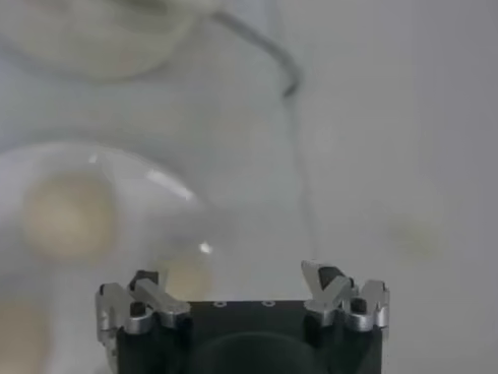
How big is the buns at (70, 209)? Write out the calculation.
True span ≈ 8.4 cm
Endpoints: (70, 171), (70, 259)
Span in pixels = 259 − 171 = 88 px
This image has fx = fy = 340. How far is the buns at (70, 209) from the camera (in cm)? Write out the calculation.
Distance = focal length × true span / span in pixels = 340 × 8.4 / 88 = 32.5 cm
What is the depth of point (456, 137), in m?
0.351
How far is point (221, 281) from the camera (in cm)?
39.7
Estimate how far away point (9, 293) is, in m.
0.283
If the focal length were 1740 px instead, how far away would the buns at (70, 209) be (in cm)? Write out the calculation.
Distance = focal length × true span / span in pixels = 1740 × 8.4 / 88 = 166.1 cm
